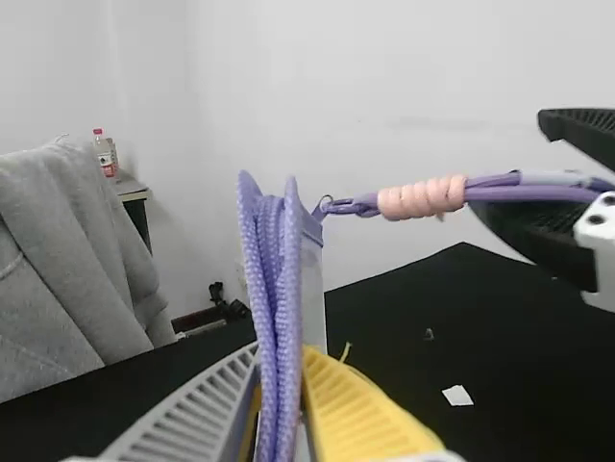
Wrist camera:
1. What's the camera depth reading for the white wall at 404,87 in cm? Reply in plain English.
Along the camera's viewing axis, the white wall at 404,87 is 91.9 cm out.
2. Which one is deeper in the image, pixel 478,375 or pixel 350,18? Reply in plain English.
Checking pixel 350,18 against pixel 478,375, the farther from the camera turns out to be pixel 350,18.
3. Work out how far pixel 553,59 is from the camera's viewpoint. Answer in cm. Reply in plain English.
From the lens, pixel 553,59 is about 67.0 cm away.
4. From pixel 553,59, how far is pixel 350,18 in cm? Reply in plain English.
The distance of pixel 553,59 from pixel 350,18 is about 47.7 cm.
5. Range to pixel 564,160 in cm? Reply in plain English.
The estimated depth of pixel 564,160 from the camera is 69.3 cm.
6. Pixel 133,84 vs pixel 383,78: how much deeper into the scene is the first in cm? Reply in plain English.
The distance from the camera to pixel 133,84 exceeds that to pixel 383,78 by 85.8 cm.
